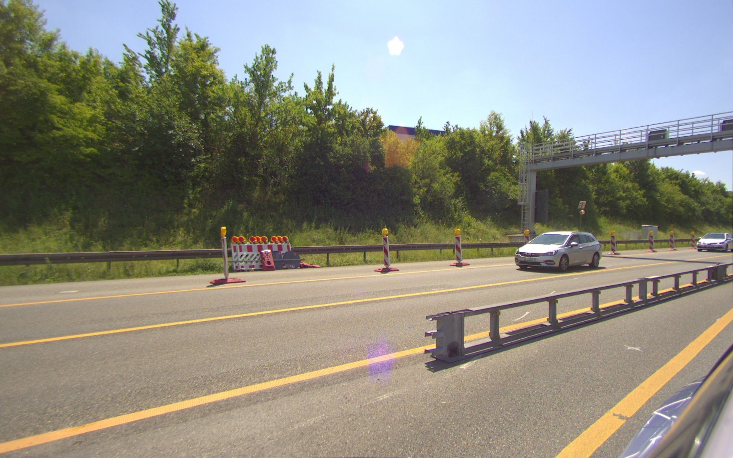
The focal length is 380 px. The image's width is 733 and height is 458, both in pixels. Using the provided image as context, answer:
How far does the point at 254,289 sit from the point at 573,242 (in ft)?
39.4

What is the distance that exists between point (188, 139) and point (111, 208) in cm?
446

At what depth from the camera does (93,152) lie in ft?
55.4

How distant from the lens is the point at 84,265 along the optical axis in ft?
38.1

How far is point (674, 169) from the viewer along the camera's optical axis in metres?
68.0

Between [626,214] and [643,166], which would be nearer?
[626,214]

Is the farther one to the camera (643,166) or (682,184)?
(682,184)

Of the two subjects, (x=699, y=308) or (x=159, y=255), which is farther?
(x=159, y=255)

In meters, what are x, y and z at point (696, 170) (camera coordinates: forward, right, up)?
(74.05, 65.49, 10.18)

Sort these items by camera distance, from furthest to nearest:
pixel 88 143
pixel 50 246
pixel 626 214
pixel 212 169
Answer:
1. pixel 626 214
2. pixel 212 169
3. pixel 88 143
4. pixel 50 246

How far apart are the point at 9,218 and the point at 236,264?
29.3 ft

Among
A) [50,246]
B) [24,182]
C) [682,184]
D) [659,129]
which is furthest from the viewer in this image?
[682,184]

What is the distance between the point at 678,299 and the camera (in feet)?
26.9

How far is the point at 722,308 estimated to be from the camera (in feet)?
23.7

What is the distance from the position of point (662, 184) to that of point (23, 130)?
238 ft

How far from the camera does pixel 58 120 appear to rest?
16027 mm

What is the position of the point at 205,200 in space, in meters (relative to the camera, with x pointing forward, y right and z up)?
(19.76, -8.15, 1.23)

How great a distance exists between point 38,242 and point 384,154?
62.6 ft

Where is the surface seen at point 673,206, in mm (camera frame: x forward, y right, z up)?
(54860, 45093, 2480)

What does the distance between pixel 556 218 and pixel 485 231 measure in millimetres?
14885

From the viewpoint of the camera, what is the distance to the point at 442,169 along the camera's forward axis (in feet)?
101

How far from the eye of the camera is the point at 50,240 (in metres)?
13.6

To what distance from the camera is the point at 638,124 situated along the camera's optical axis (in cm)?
2362
